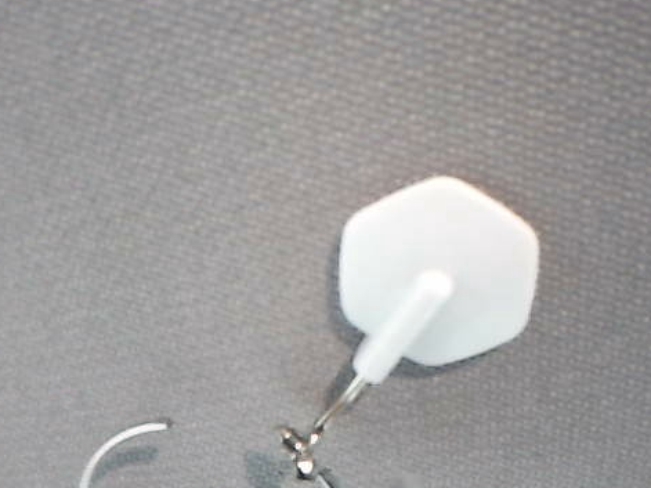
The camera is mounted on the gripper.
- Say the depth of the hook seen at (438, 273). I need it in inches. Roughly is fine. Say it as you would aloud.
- four inches
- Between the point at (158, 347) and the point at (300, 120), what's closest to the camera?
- the point at (300, 120)
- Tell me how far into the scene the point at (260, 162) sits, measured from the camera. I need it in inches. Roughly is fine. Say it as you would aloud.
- four inches
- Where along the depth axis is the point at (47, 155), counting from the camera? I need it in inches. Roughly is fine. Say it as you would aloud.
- four inches
